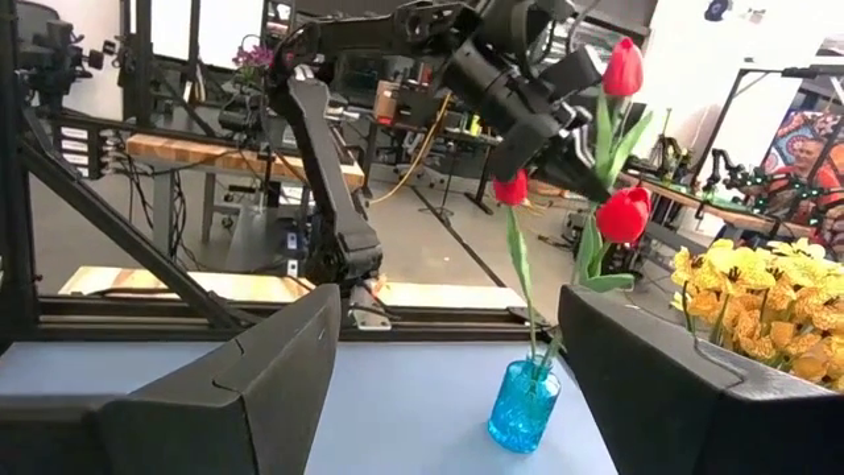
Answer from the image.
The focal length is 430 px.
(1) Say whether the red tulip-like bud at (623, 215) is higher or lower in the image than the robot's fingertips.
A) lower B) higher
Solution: B) higher
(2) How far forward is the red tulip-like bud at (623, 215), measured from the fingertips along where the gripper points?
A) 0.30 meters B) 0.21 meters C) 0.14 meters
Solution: B) 0.21 meters
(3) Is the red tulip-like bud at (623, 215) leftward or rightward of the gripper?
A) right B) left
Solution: A) right
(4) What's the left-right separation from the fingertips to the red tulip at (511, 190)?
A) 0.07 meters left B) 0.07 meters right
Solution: B) 0.07 meters right
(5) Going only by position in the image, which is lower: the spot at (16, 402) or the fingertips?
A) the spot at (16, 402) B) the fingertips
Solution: A) the spot at (16, 402)
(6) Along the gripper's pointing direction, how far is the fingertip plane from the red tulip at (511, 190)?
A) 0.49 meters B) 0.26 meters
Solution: B) 0.26 meters
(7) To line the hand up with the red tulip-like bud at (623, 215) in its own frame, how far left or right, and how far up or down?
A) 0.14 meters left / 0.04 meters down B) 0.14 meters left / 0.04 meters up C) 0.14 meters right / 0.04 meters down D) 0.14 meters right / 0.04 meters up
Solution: C) 0.14 meters right / 0.04 meters down
